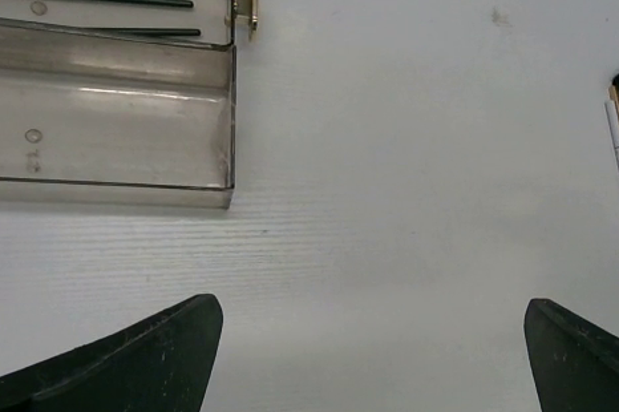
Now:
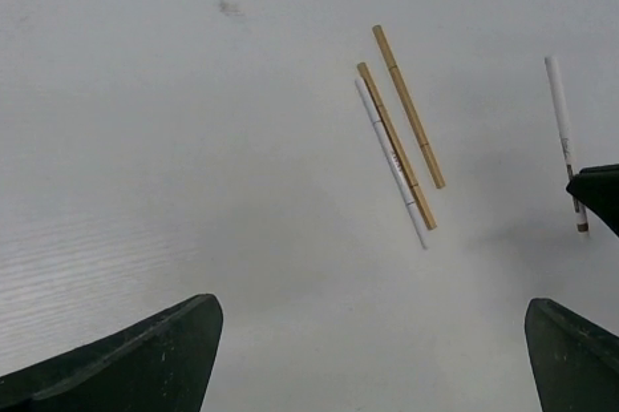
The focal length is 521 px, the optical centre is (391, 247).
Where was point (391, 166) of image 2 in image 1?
out of view
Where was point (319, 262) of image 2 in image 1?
[541, 275]
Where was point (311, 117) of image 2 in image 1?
[557, 133]
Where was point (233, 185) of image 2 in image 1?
[478, 186]
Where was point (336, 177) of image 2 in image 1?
[571, 195]
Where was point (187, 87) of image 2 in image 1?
[455, 88]
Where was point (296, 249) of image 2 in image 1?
[523, 258]
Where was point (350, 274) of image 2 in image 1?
[567, 292]
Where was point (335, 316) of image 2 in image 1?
hidden
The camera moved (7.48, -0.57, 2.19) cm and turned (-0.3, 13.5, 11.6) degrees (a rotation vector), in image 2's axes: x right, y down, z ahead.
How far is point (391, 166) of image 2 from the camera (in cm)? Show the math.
Same point in image 1: out of view, so can't triangulate
Depth ≈ 43.3 cm
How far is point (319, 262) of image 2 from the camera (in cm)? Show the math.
Same point in image 1: (541, 275)
Lens distortion: small
Corrected for the turn = (541, 275) rotated by (0.3, -13.5, -11.6) degrees = (417, 254)
Disparity in x = 417 - 319 = 98 px
Pixels from centre = 417 - 391 = 26 px
Depth = (focal length × move right - pixels from centre × move ahead) / disparity = (521 × 7.48 - 26 × 2.19) / 98 = (3897.08 - 56.94) / 98 = 3840.14 / 98 = 39.2 cm
